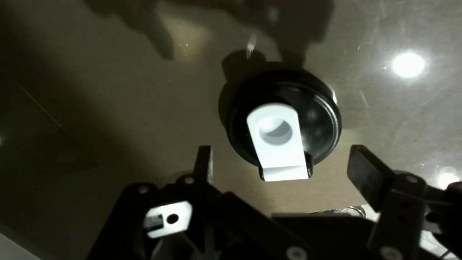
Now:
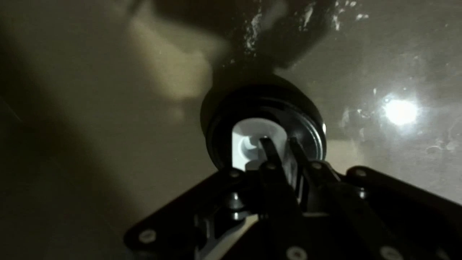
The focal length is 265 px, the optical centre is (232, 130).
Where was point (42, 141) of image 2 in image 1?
[23, 83]
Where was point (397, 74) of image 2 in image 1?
out of view
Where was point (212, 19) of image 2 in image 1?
out of view
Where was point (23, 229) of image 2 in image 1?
[15, 176]
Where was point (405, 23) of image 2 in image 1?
out of view
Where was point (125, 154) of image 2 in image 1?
[113, 86]
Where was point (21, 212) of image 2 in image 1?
[10, 158]
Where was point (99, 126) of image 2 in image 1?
[80, 54]
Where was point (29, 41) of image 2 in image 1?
out of view
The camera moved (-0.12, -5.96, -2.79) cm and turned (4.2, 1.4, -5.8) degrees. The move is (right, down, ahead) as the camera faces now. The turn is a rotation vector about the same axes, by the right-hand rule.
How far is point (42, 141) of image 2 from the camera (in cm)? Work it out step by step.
In image 1: (23, 83)
Lens distortion: small
Without the rotation = (23, 83) rotated by (-4.2, -1.4, 5.8) degrees = (20, 81)
Disparity in y = 81 - 141 = -60 px
Pixels from centre = 81 - 130 = -49 px
Depth = (focal length * move down - pixels from centre * move ahead) / disparity = (265 * (-5.96) - (-49) * (-2.79)) / (-60) = (-1579.4 - 136.71) / (-60) = -1716.11 / (-60) = 28.6 cm
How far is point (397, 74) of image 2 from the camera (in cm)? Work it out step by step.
In image 1: out of view, so can't triangulate
Depth by eye ≈ 17.9 cm
